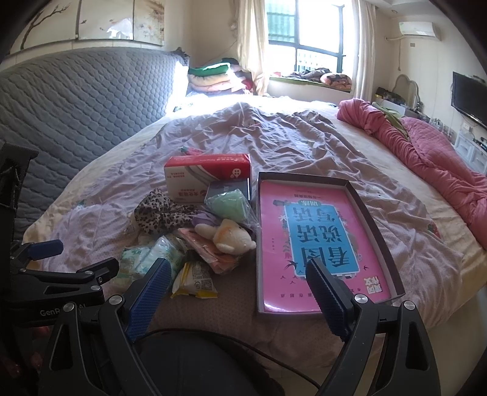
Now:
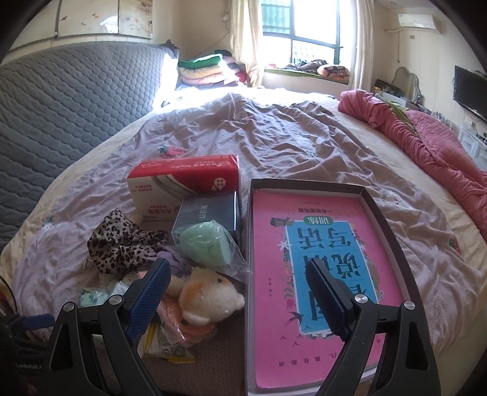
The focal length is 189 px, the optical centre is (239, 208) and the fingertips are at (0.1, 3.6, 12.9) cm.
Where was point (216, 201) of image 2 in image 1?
[234, 184]
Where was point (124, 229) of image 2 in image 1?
[164, 202]
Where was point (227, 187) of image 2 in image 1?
[241, 175]
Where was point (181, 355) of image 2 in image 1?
[208, 288]
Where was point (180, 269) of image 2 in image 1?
[212, 222]
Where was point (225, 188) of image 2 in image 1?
[240, 176]
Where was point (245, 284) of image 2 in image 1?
[256, 236]
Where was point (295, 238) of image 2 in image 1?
[291, 213]
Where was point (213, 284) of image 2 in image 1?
[237, 228]
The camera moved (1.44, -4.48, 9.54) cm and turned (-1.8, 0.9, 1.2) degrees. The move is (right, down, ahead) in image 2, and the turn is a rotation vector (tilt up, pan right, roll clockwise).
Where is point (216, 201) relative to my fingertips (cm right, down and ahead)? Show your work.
Match in image 1: (234, 184)
Lens distortion: small
Corrected for the turn = (234, 184) rotated by (1.8, -0.9, -1.2) degrees = (230, 178)
Shift in y = 178 − 201 = -23 px
Pixels from centre = 178 − 208 = -30 px
Depth = (focal length × move down − pixels from centre × move ahead) / shift = (189 × (-4.48) − (-30) × 9.54) / (-23) = (-846.72 − (-286.2)) / (-23) = -560.52 / (-23) = 24.4 cm
Right of the camera = (x − centre x) × depth / focal length = (216 − 239) × 24.4 / 189 = -3.0 cm
Down from the camera = (y − centre y) × depth / focal length = (201 − 208) × 24.4 / 189 = -0.9 cm
Offset = (right, down, depth) − fingertips = (-3.0, -0.9, 24.4) − (0.1, 3.6, 12.9) = (-3.1, -4.5, 11.5) cm
Would the fingertips close on that exact spot? no
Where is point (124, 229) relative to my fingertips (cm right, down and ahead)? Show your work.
Match in image 1: (164, 202)
Lens distortion: too large to triangulate
Depth by eye ≈ 21.1 cm
Right of the camera ≈ -15.0 cm
Down from the camera ≈ 2.7 cm
Offset = (right, down, depth) − fingertips = (-15.0, 2.7, 21.1) − (0.1, 3.6, 12.9) = (-15.1, -0.9, 8.2) cm
Would the fingertips close on that exact spot? no
